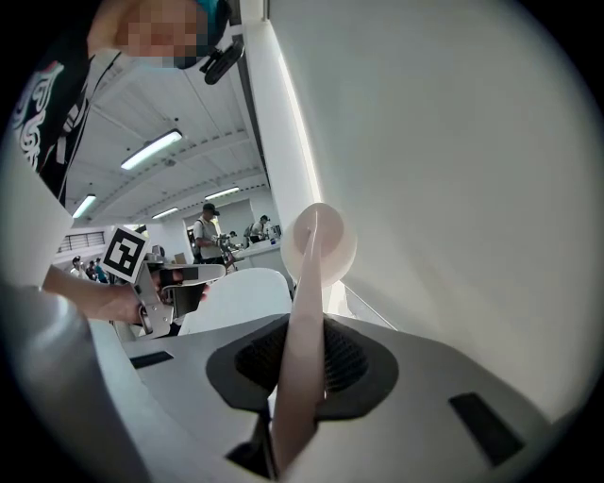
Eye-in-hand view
1. what depth is the spot at pixel (255, 184) at
Give it in inches.
169.5 in
2. Tell me how far into the scene the handle at pixel (304, 358) sits, measured from the camera. Give it in inches.
2.8 in
3. What distance is there between the handle at pixel (304, 358) and the spot at pixel (284, 368) (inches)?
0.6 in
4. What's the spatial distance between the spot at pixel (324, 196) and the spot at pixel (379, 306) (inches)?
15.7 in
5. More than 300 in between the camera and the spot at pixel (264, 196)?
no
